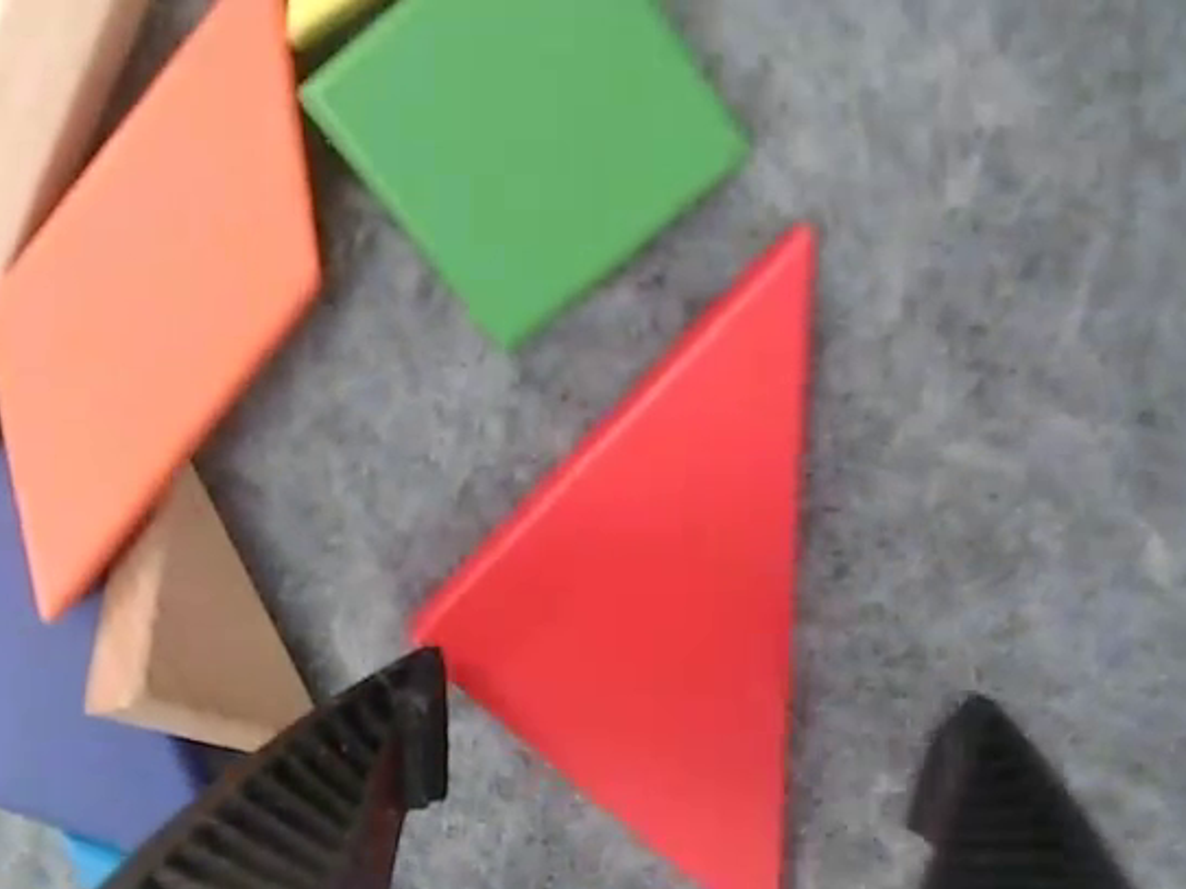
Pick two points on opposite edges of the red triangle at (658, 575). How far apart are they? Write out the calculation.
True size ≈ 4.3 cm
Endpoints: (461, 565), (797, 583)
Apparent size = √((797 - 461)² + (583 - 565)²) = 336 px
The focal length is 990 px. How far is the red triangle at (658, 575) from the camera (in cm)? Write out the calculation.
Distance = focal length · true size / apparent size = 990 · 4.3 / 336 = 12.7 cm
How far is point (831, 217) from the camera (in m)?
0.119
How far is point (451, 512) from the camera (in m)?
0.129
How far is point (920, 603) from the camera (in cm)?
13.3
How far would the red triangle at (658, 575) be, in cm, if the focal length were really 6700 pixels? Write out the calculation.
Distance = focal length · true size / apparent size = 6700 · 4.3 / 336 = 85.7 cm
